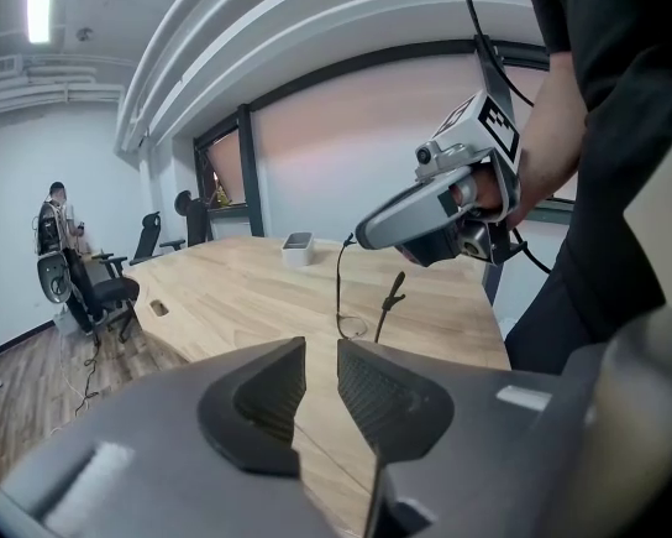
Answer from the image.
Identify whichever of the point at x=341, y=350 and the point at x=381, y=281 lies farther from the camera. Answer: The point at x=381, y=281.
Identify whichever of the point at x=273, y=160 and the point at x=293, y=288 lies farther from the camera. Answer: The point at x=273, y=160.
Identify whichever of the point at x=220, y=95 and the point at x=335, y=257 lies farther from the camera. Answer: The point at x=220, y=95.
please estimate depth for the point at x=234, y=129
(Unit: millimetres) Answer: 1288 millimeters.
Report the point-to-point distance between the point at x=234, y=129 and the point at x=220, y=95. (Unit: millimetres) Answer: 420 millimeters.
